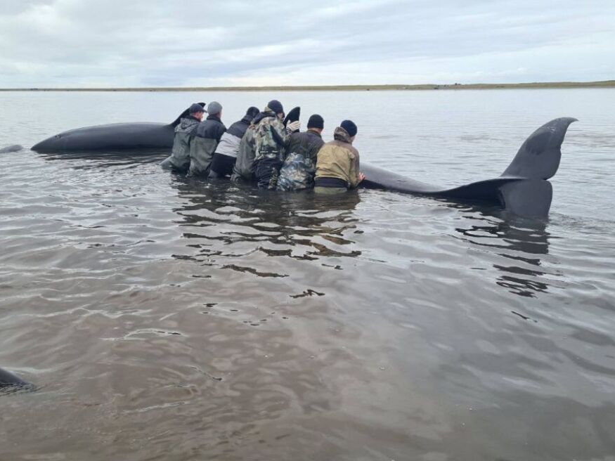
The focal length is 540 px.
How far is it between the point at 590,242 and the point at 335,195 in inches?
223

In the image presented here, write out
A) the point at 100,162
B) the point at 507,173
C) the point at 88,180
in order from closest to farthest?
1. the point at 507,173
2. the point at 88,180
3. the point at 100,162

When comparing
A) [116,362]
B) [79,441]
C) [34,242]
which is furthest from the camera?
[34,242]

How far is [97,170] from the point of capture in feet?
56.2

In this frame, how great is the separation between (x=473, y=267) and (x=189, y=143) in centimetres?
1070

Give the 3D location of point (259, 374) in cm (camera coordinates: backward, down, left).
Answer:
(-496, 132, 44)

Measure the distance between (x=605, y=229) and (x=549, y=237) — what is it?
1383 mm

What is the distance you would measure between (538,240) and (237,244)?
5.09 metres

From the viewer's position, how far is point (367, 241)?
934cm

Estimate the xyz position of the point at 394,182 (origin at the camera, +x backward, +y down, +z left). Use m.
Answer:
(-14.04, -1.23, -2.22)

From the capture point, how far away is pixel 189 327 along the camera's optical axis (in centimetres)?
589

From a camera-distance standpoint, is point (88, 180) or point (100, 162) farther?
point (100, 162)

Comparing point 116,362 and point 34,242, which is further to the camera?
point 34,242

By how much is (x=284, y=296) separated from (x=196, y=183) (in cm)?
891

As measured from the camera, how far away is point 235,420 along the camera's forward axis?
4.26m

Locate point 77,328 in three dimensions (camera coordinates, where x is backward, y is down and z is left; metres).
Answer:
(-5.78, 1.06, 2.48)

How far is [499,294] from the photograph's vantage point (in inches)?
273

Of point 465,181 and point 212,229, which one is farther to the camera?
point 465,181

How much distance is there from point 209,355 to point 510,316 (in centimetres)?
341

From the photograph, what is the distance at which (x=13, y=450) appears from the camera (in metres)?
3.77

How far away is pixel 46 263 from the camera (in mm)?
7842

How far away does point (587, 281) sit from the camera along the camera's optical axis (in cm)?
740

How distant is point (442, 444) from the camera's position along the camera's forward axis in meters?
4.02
